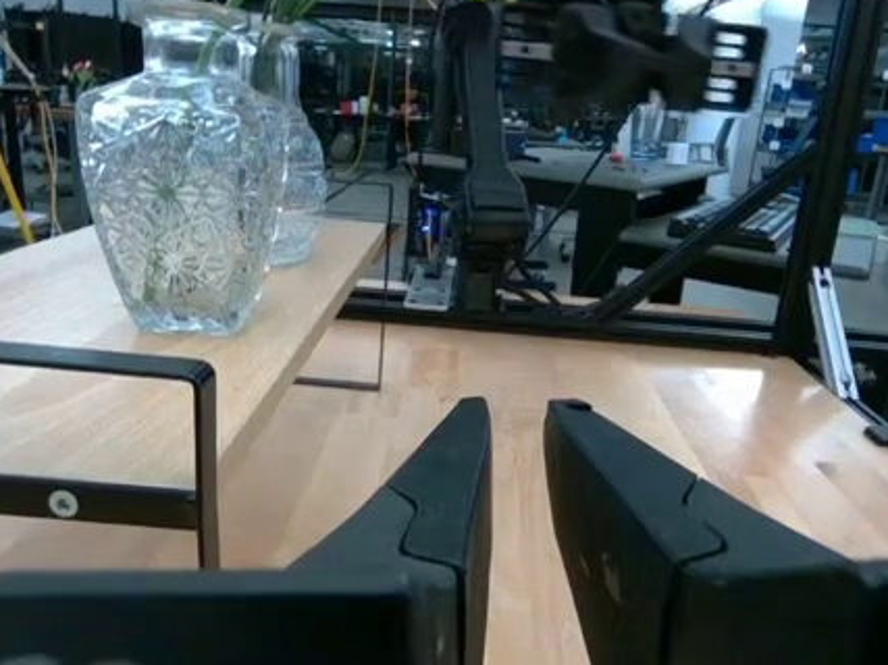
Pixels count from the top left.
the vase near column 179, row 129 width:
0.072 m.
the vase near column 179, row 129 z-depth:
0.244 m.
length (the vase near column 179, row 129):
0.129 m.
